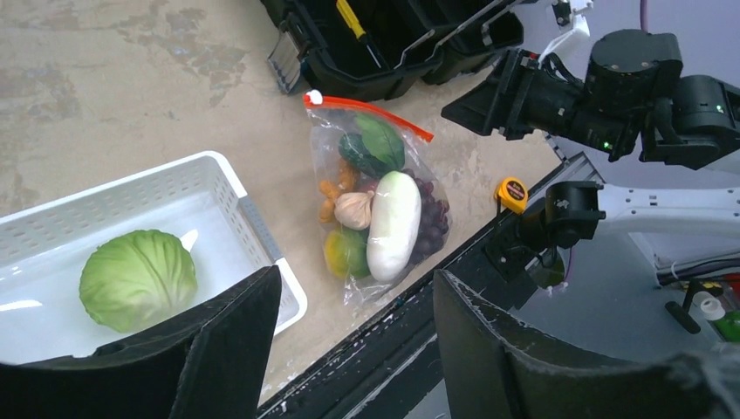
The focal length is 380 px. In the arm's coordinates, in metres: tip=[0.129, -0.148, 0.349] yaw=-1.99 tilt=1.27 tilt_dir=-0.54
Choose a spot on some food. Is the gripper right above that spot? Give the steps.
Food: pixel (137, 279)
Where the gripper would land: (256, 339)
Gap right in the picture ≈ -0.120 m
Gap up in the picture ≈ 0.041 m
Picture right, in the arm's axes = (cos(yaw), sin(yaw)) = (cos(-1.99), sin(-1.99)) = (-0.407, -0.913)
Picture up, in the arm's axes = (-sin(yaw), cos(yaw)) = (0.913, -0.407)
Move = gap right × picture right + gap up × picture up = -0.120 × (-0.407, -0.913) + 0.041 × (0.913, -0.407) = (0.086, 0.093) m
New position = tip + move = (0.129, -0.148) + (0.086, 0.093) = (0.215, -0.055) m
Length of the move = √(0.086² + 0.093²) = 0.127 m
Lined up (within 0.02 m)? 0.127 ≥ 0.02, so no
